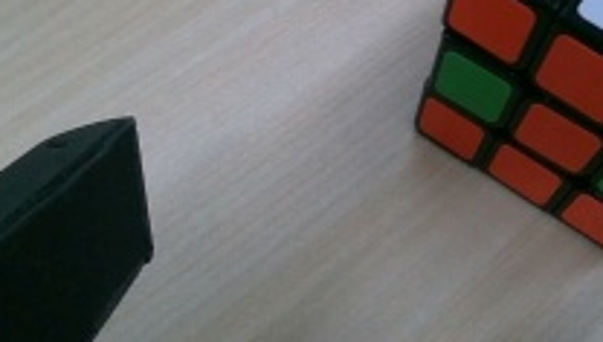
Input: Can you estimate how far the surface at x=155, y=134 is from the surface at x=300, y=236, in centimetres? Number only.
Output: 4.1
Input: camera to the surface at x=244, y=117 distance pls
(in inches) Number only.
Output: 5.9
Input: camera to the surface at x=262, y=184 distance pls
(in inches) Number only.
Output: 5.6
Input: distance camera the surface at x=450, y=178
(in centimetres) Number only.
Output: 14.2
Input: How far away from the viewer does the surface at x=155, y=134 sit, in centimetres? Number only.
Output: 14.9
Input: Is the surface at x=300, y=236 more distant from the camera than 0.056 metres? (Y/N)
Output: Y.
